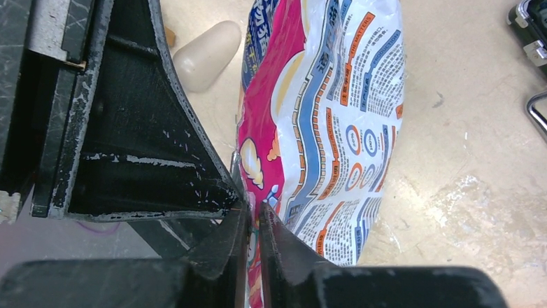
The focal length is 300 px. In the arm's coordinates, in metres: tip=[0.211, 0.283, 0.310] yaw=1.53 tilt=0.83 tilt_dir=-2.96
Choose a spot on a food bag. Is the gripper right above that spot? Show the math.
Food bag: pixel (323, 66)
Going straight down, the gripper lands at: (301, 188)
Gap right in the image ≈ 0.033 m
Gap up in the image ≈ 0.088 m
Image right, in the arm's axes = (cos(yaw), sin(yaw)) = (cos(1.53), sin(1.53)) = (0.041, 0.999)
Image up, in the arm's axes = (-sin(yaw), cos(yaw)) = (-0.999, 0.041)
Move = gap right × image right + gap up × image up = 0.033 × (0.041, 0.999) + 0.088 × (-0.999, 0.041) = (-0.087, 0.037) m
Goal = tip + move = (0.211, 0.283) + (-0.087, 0.037) = (0.124, 0.320) m
Distance to move = √((-0.087)² + 0.037²) = 0.095 m
Lined up (within 0.02 m)? 0.095 ≥ 0.02, so no
